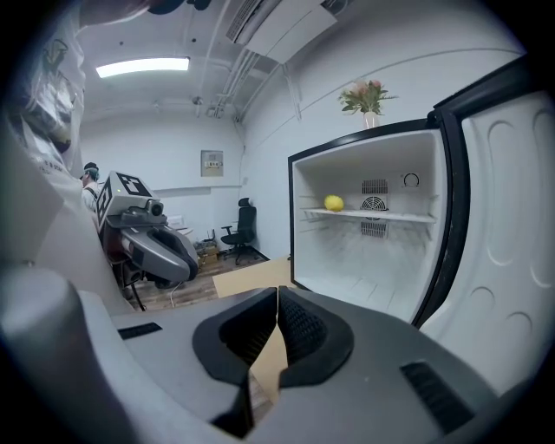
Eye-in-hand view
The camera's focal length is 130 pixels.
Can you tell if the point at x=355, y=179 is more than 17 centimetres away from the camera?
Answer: Yes
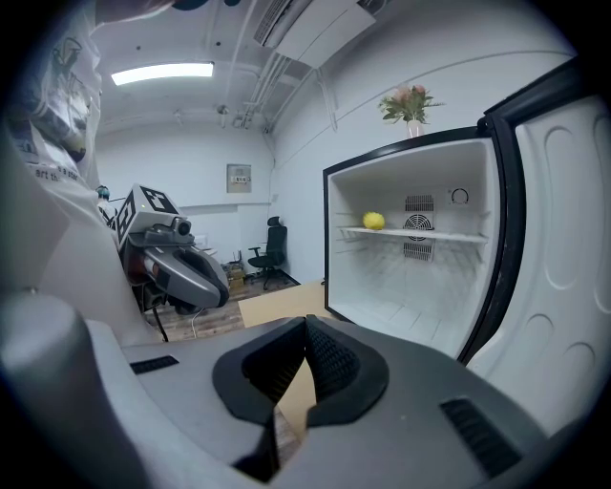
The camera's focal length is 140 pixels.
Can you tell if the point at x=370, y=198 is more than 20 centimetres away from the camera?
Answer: Yes
